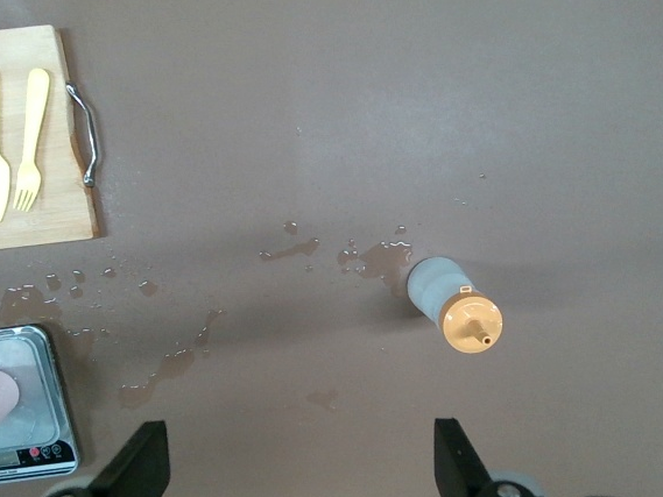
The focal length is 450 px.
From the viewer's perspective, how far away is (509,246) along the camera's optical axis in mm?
544

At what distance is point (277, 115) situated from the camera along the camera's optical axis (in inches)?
20.69

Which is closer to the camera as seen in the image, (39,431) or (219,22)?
(219,22)

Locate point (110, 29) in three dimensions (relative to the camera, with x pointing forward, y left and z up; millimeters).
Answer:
(514, 251, 248)

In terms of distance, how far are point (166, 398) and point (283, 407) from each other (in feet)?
0.505

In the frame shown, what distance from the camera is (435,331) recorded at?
0.562m

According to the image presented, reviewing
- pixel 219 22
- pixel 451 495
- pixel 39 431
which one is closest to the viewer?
pixel 451 495

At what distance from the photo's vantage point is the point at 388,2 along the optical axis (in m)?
0.506

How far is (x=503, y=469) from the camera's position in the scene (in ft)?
1.930

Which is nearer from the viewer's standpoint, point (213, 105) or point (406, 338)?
point (213, 105)

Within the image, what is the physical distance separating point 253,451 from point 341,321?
215 mm

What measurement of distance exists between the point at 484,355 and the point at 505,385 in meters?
0.051

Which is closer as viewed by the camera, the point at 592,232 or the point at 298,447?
the point at 592,232

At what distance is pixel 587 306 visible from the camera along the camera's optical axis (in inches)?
21.80

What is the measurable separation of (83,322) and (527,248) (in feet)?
1.837

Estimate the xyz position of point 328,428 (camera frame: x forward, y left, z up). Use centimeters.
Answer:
(58.3, 0.5, -23.7)

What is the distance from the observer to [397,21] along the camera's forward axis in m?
0.509

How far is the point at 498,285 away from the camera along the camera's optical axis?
0.552 meters

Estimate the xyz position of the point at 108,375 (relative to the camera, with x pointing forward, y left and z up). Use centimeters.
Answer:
(57.6, 28.8, -16.5)

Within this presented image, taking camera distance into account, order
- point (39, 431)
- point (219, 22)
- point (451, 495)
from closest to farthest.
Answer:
point (451, 495) < point (219, 22) < point (39, 431)

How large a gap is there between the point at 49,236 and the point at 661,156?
72.7 centimetres

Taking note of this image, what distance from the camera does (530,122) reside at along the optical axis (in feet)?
1.714

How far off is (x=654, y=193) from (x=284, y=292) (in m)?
0.458
